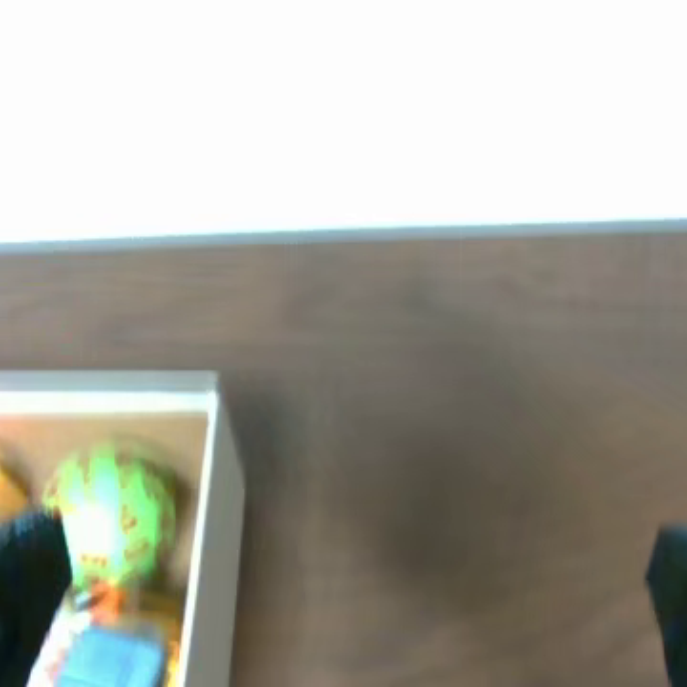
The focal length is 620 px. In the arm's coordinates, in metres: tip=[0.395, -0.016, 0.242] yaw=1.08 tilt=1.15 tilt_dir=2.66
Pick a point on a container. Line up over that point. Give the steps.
Container: at (46, 411)
Going straight down, the gripper lands: below the image
Error right in the image ≈ -0.149 m
Error up in the image ≈ 0.130 m
Image right, in the arm's axes = (cos(yaw), sin(yaw)) = (cos(1.08), sin(1.08)) = (0.471, 0.882)
Image up, in the arm's axes = (-sin(yaw), cos(yaw)) = (-0.882, 0.471)
Move = error right * image right + error up * image up = -0.149 * (0.471, 0.882) + 0.130 * (-0.882, 0.471) = (-0.185, -0.070) m
New position = tip + move = (0.395, -0.016) + (-0.185, -0.070) = (0.210, -0.086) m
Length of the move = sqrt((-0.185)^2 + (-0.070)^2) = 0.198 m
Already lined up (within 0.02 m)? 0.198 >= 0.02, so no
